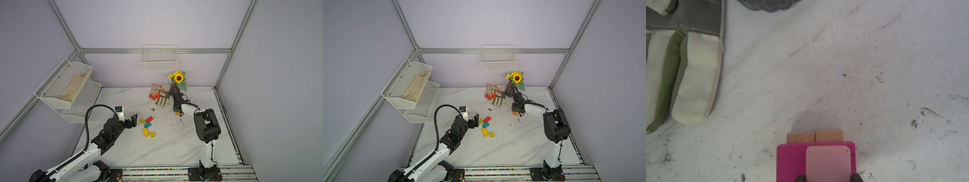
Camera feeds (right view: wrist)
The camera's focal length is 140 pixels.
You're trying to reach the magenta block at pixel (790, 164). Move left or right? To grasp the magenta block at pixel (790, 164), the jaws have to slide left.
